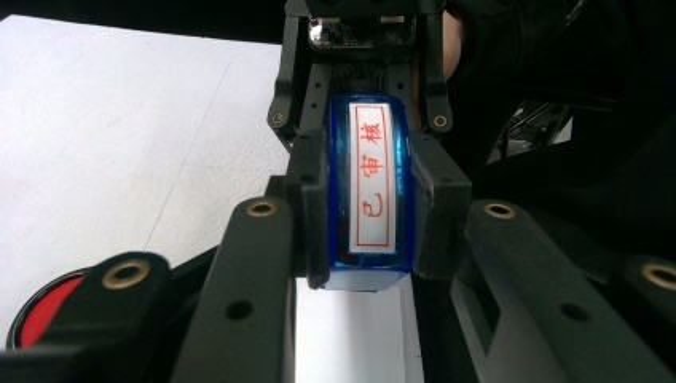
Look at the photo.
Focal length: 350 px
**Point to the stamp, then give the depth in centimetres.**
(370,198), 10 centimetres

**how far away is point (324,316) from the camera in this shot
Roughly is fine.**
23 centimetres.

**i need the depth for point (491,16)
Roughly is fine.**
23 centimetres.

